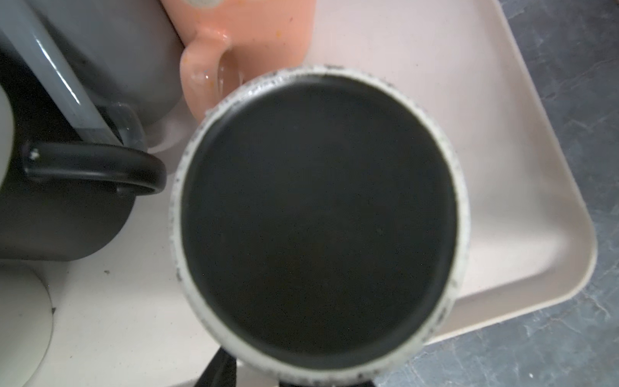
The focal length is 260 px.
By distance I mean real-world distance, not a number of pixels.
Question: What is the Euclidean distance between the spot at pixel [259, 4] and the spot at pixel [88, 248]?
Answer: Around 15.8cm, point to point.

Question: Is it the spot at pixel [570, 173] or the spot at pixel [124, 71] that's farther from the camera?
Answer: It's the spot at pixel [570, 173].

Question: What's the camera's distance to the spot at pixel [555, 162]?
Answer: 17.1cm from the camera.

